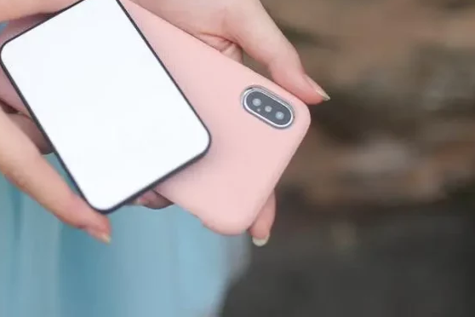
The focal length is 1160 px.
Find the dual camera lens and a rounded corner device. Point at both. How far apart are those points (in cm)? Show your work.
Dual camera lens: pixel (267, 107), depth ≈ 54.4 cm
Rounded corner device: pixel (221, 118), depth ≈ 54.6 cm
Difference in the image plane ≈ 2.2 cm
Depth difference = 54.6 - 54.4 = 0.2 cm
Total distance = √(difference in the image plane² + depth difference²) = √(2.2² + 0.2²) = 2.2 cm
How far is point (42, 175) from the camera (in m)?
0.501
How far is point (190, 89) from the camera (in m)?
0.553
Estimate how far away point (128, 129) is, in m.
0.540
